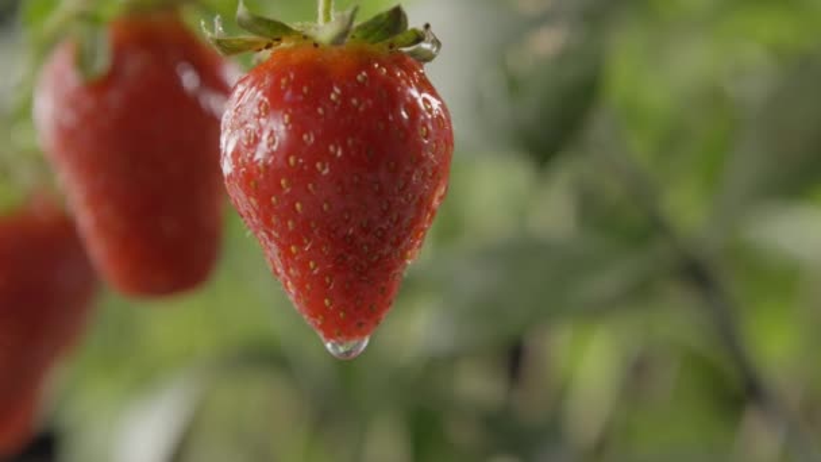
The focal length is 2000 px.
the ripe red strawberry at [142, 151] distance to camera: 28.5 centimetres
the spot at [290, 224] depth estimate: 22.9 centimetres
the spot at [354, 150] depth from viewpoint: 22.4 centimetres
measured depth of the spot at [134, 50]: 28.4 centimetres
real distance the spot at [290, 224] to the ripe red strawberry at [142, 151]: 6.2 centimetres
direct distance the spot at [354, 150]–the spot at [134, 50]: 7.1 centimetres
